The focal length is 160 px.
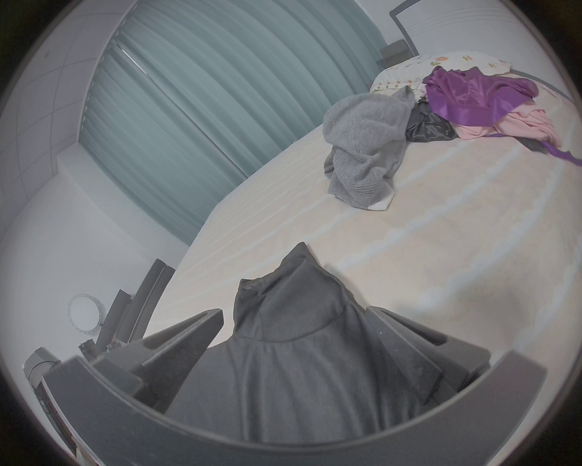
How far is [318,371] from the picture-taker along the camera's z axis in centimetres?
11.5

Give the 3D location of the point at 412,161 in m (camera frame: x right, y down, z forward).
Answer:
(0.202, -0.118, 0.206)

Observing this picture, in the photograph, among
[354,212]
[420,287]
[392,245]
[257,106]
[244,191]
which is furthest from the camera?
[257,106]

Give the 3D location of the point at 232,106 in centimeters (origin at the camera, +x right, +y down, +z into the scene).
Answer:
(-48.6, -104.9, 104.0)

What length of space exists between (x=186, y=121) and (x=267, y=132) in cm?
79.1

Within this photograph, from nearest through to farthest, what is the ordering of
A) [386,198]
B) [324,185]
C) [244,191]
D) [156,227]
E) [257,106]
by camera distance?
[386,198], [324,185], [244,191], [257,106], [156,227]

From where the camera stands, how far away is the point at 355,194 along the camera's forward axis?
0.20 metres

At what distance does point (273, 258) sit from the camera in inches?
10.93

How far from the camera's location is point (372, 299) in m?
0.14

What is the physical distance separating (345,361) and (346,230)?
159mm

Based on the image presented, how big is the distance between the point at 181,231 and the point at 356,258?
2593mm

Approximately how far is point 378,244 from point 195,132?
170.4cm

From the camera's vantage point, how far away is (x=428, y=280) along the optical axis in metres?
0.11

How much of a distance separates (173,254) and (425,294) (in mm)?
2704

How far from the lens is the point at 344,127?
21.5 cm

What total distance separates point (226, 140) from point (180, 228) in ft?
5.04

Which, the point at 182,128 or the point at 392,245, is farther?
the point at 182,128

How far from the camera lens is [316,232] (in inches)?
9.76

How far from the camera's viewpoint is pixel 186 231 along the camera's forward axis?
2080 millimetres

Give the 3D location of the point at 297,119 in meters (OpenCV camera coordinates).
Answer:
(0.057, -0.931, 1.122)

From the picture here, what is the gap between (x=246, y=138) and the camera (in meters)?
1.23

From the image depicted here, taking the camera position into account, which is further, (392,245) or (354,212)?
(354,212)
